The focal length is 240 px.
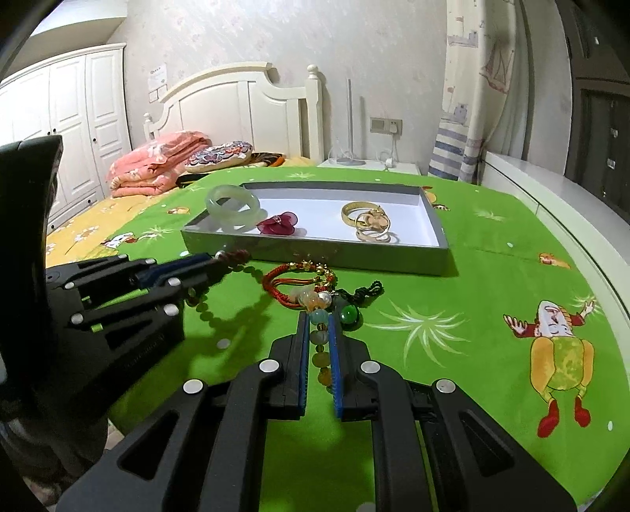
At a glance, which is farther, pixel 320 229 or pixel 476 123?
pixel 476 123

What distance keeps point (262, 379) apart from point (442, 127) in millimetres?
1112

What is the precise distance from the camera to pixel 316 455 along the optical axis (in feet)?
0.331

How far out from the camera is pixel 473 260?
232 mm

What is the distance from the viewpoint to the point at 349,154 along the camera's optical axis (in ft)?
4.101

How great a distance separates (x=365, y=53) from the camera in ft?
3.006

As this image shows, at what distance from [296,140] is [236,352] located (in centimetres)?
136.4

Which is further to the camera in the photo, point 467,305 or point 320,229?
point 320,229

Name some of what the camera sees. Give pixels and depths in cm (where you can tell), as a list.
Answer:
- pastel bead bracelet (321,343)
- white headboard (244,106): 124.1 cm
- folded pink quilt (158,162): 107.7 cm
- patterned pillow (221,156): 103.3 cm

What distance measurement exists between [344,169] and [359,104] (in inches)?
33.90

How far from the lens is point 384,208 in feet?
1.106

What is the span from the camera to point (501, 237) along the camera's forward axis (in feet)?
0.882

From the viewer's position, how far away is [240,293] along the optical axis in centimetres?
21.3

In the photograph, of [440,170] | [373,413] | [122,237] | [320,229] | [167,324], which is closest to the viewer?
[373,413]

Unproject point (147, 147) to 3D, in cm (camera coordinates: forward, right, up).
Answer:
(111.1, -104.1, 69.5)

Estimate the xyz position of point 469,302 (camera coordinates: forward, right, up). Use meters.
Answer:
(0.183, 0.135, -0.037)

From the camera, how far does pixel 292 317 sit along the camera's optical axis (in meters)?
0.188

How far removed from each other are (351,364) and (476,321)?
148 millimetres
